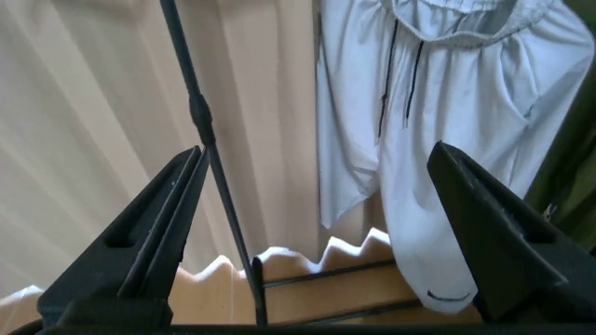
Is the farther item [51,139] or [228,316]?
[228,316]

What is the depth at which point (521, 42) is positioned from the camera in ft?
1.267

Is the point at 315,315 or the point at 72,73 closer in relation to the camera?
the point at 72,73

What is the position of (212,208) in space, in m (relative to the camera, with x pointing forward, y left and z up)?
(1.023, 0.273, -0.144)

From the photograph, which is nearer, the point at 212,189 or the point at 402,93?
the point at 402,93

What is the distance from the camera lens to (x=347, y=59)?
23.34 inches

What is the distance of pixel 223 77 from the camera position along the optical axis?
0.703m

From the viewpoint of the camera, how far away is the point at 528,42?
0.384 m

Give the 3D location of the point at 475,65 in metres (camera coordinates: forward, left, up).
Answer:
(0.440, -0.266, 0.148)

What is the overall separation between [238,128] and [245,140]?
0.046 meters

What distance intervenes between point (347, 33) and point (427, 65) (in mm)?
163

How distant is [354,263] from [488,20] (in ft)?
3.151

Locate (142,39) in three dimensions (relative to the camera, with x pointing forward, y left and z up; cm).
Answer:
(62.9, 31.4, 26.4)

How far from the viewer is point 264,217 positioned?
110.2 centimetres

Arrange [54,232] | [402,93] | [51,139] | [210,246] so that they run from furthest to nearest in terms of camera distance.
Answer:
[210,246] > [54,232] > [51,139] > [402,93]

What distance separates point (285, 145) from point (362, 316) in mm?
672

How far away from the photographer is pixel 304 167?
2.695ft

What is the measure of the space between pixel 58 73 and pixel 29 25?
9.4 cm

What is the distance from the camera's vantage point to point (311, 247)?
1.101 metres

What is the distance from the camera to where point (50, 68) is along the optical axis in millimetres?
612

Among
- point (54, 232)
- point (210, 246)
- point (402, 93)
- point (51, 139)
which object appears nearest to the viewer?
point (402, 93)

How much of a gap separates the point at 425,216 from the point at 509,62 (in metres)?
0.395

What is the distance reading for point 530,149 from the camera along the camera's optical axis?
0.452 metres
